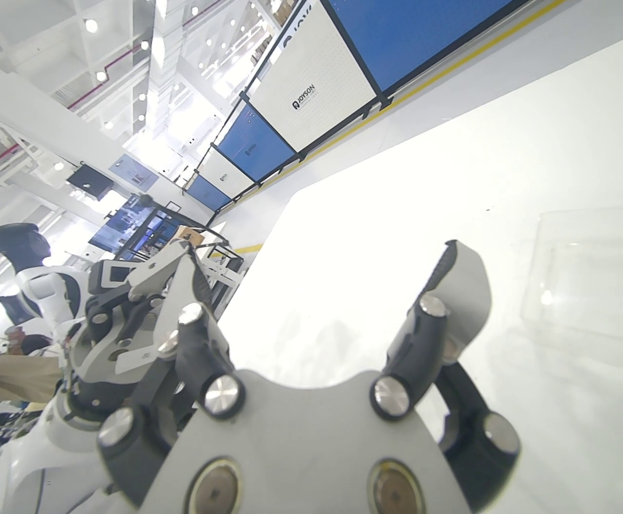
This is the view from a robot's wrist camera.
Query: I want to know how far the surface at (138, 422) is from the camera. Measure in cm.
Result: About 6.1 cm from the camera.
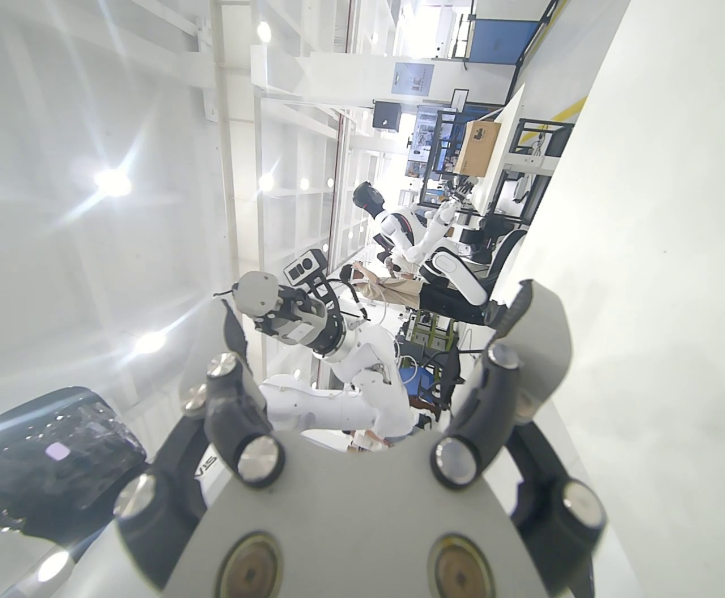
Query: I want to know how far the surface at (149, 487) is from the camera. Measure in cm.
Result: About 6.1 cm from the camera.
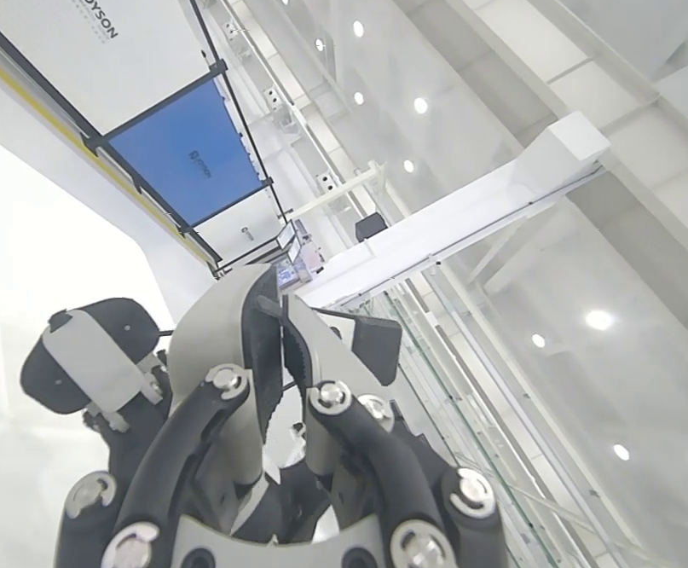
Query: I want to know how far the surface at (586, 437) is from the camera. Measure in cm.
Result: About 454.4 cm from the camera.
